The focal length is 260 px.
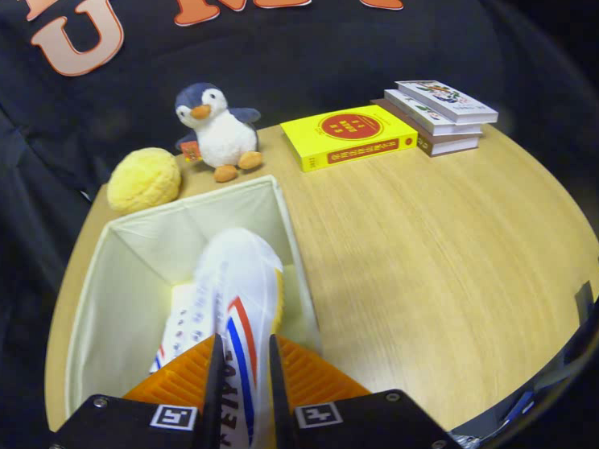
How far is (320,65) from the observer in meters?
0.612

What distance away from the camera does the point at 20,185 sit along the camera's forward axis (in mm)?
480

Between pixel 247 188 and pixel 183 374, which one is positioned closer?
pixel 183 374

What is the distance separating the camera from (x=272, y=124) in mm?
733

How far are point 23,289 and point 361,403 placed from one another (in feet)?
3.302

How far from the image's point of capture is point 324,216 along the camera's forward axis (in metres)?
0.414

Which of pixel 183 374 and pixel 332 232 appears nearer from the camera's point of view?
pixel 183 374

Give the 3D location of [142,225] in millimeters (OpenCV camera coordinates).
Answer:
(-162, 0, 239)

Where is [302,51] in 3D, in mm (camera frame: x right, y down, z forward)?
(40, -534, 570)

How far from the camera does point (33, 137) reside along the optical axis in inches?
19.37

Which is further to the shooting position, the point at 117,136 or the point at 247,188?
the point at 117,136

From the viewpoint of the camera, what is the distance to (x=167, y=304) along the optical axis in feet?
0.962

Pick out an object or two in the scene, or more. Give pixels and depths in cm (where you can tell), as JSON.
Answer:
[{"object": "open storage box", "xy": [98, 294], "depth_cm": 18.1}, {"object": "white shoe", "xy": [239, 294]}, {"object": "yellow ball", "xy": [144, 179], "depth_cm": 42.0}, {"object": "worktop", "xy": [428, 254], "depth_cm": 34.0}, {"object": "toy penguin", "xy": [217, 129], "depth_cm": 46.3}]

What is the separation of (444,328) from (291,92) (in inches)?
28.29

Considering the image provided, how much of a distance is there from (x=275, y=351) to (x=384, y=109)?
0.664 metres

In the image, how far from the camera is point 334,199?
43.7cm

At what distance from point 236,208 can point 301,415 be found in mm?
223

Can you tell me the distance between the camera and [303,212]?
425 mm
